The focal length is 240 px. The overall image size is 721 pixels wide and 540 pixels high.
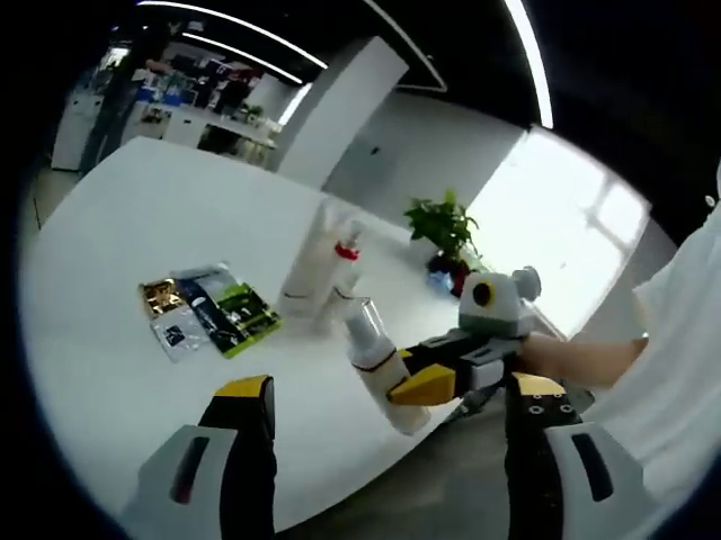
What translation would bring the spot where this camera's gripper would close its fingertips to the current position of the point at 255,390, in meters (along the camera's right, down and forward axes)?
(-0.054, 0.000, -0.038)

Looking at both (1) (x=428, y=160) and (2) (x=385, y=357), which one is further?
(1) (x=428, y=160)

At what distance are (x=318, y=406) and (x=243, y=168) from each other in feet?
3.23

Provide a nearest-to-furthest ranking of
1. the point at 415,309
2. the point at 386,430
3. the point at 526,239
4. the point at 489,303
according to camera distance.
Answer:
the point at 489,303 < the point at 386,430 < the point at 415,309 < the point at 526,239

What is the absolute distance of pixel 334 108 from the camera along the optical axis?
7.104ft

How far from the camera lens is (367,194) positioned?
3.10 metres

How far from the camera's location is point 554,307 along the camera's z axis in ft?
5.95

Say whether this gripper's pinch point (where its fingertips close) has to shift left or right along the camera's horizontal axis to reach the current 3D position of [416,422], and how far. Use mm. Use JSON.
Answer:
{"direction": "right", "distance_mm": 30}

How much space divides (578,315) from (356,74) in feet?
11.16

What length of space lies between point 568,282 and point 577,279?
0.10 metres

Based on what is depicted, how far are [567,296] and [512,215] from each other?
980 mm

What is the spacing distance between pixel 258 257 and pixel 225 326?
0.652 ft

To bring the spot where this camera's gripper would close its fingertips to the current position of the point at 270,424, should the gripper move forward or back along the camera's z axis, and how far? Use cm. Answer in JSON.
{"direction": "back", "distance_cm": 4.4}

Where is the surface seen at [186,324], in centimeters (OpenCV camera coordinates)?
(-23.6, 5.7, 20.8)

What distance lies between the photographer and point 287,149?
7.358 feet

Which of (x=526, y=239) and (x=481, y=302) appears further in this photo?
(x=526, y=239)

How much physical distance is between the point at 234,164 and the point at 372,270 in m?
0.74

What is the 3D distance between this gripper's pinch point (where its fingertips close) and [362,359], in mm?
24

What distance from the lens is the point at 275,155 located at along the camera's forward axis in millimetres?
2377

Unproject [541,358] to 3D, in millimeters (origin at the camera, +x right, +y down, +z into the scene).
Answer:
(179, 92, 216)

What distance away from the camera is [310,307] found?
1.246 ft

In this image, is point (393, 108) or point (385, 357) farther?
point (393, 108)

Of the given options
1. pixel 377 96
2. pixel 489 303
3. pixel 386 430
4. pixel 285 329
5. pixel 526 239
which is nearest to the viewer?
pixel 489 303

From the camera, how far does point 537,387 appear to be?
0.08 meters

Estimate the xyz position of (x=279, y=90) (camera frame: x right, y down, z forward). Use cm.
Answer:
(-260.6, -470.1, 419.6)

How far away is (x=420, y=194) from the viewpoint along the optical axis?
2.69 meters

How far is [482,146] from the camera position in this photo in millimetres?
2273
